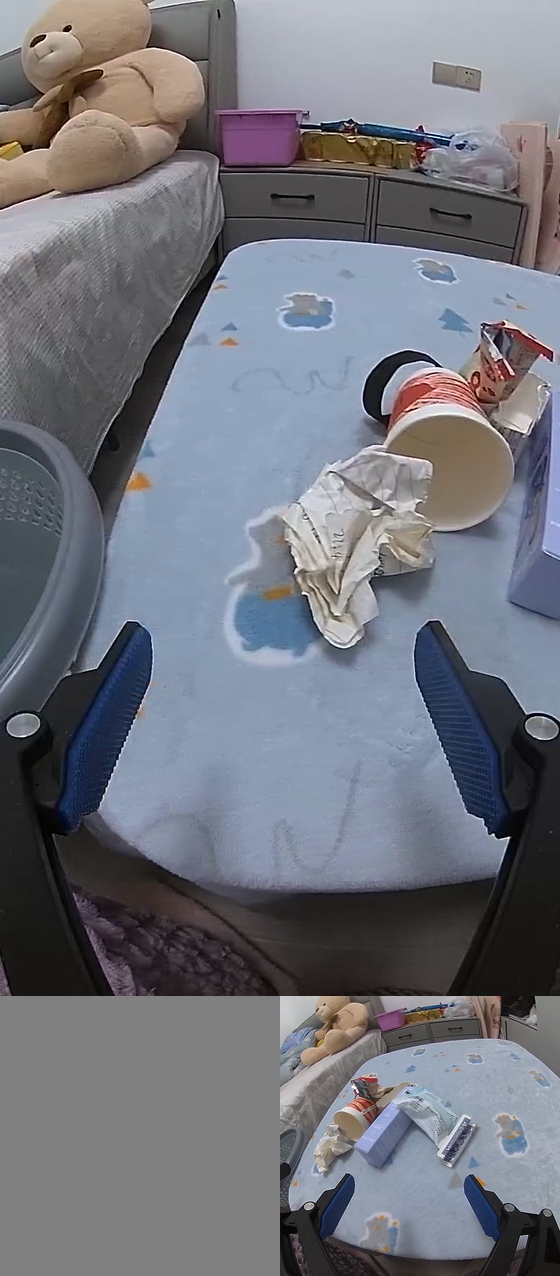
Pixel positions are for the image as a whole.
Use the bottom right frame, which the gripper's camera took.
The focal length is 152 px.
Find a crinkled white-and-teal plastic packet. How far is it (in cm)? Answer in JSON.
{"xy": [429, 1115], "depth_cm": 22.1}
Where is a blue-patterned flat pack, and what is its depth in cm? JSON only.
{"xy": [456, 1141], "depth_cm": 20.2}
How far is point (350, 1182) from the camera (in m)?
0.10
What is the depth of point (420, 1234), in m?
0.15
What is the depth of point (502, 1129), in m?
0.21
